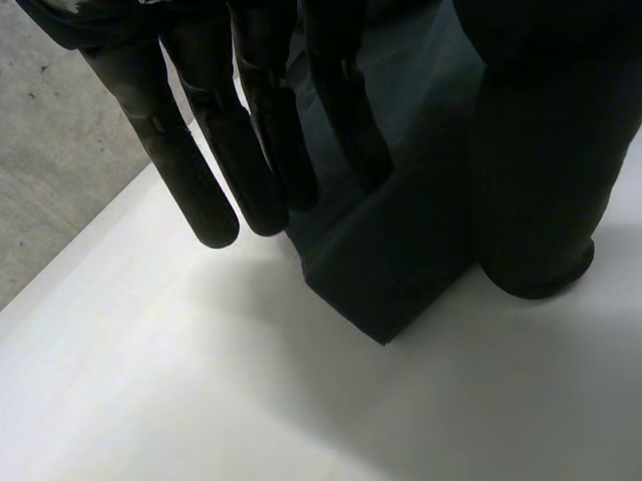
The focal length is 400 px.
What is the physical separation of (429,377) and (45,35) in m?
0.609

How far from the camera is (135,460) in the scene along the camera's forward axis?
220 mm

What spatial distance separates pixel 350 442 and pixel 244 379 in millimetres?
79

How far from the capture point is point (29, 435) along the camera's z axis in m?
0.269

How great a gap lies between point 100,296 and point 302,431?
0.860ft

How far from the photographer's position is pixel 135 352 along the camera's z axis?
0.290 metres

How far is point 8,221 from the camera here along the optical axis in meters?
0.477

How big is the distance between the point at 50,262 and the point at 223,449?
43.0 cm

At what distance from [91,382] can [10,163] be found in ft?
1.151

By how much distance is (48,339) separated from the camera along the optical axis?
0.351 meters

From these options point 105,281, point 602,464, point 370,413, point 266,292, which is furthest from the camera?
point 105,281

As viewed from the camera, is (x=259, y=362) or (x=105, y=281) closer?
(x=259, y=362)

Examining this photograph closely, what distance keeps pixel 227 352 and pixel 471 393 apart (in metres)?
0.152

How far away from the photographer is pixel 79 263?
1.455ft

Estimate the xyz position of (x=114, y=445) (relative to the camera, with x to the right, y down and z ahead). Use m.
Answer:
(-0.124, 0.121, 0.234)

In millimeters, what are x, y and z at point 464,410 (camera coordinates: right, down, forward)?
(66, 77, 181)

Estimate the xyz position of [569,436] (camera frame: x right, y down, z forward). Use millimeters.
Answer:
(101, 79, 159)

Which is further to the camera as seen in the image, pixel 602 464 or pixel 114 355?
pixel 114 355

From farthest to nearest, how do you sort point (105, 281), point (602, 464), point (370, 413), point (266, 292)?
point (105, 281) → point (266, 292) → point (370, 413) → point (602, 464)

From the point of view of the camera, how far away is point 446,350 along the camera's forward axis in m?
0.205

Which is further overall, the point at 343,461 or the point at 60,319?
the point at 60,319

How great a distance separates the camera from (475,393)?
185mm

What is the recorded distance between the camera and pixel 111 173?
55.6cm
